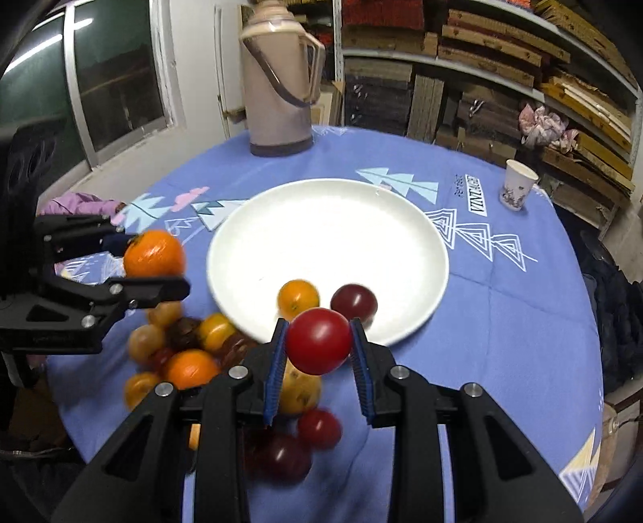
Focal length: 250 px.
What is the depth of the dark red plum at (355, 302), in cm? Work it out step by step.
True span ≈ 3.8 cm
Edge pixels: (336, 291), (375, 314)
Span in the image = √((375 - 336)² + (314 - 291)²) = 45 px
Depth = focal length × true span / span in the image = 250 × 3.8 / 45 = 21.1 cm
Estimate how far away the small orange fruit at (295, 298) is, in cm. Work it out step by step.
True span ≈ 3.5 cm
Edge pixels: (278, 307), (315, 288)
Span in the image = √((315 - 278)² + (307 - 288)²) = 42 px
Depth = focal length × true span / span in the image = 250 × 3.5 / 42 = 20.8 cm
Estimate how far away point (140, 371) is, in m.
0.183
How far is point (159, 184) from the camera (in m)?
0.445
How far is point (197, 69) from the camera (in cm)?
98.6
